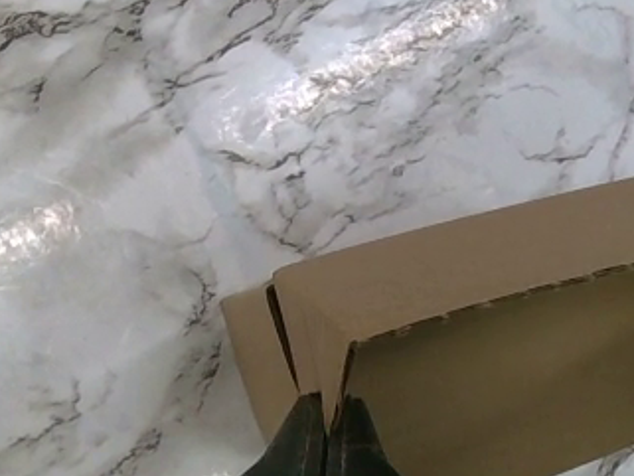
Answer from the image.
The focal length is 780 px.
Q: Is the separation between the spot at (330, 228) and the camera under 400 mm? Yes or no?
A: Yes
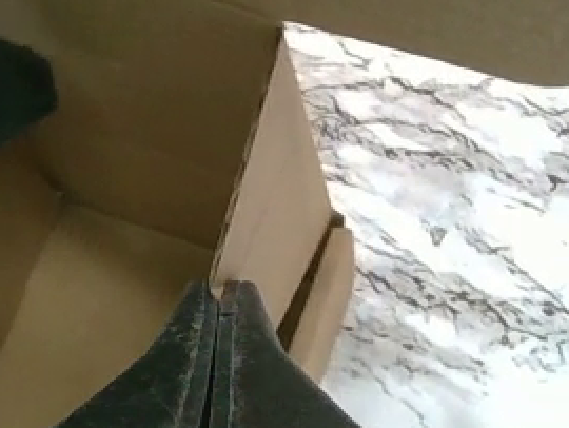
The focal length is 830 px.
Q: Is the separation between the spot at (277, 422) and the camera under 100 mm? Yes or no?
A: Yes
